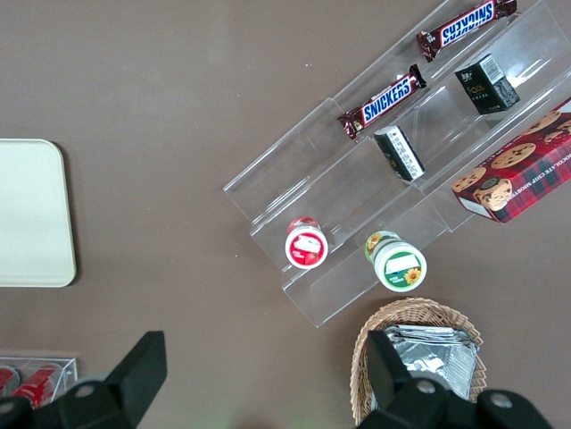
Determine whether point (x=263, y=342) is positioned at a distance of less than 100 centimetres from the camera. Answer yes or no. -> Yes.
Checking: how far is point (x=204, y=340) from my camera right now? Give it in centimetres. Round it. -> Approximately 65 centimetres.
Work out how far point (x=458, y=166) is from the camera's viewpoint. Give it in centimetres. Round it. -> Roughly 45 centimetres.
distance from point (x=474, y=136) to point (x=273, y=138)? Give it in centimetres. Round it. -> About 32 centimetres apart.
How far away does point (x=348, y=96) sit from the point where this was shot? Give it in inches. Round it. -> The camera is 22 inches from point (x=348, y=96).
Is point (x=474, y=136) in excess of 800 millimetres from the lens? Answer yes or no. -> No.
